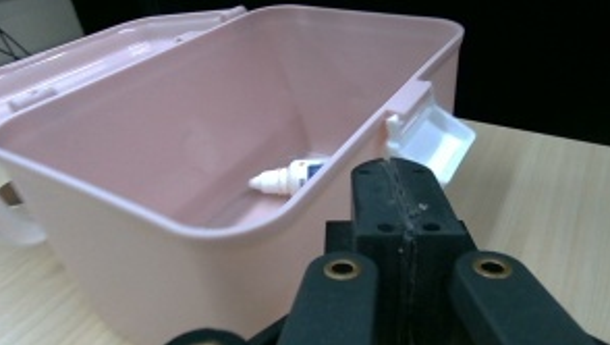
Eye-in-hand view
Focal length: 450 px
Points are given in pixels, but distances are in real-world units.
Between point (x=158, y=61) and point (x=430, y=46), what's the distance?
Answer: Roughly 167 mm.
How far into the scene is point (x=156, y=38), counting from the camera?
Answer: Roughly 423 mm.
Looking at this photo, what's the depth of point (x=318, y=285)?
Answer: Roughly 66 mm.
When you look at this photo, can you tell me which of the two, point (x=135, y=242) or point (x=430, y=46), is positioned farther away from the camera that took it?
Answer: Point (x=430, y=46).
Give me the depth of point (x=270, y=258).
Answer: Roughly 147 mm.
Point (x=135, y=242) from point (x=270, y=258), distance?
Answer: Roughly 52 mm.
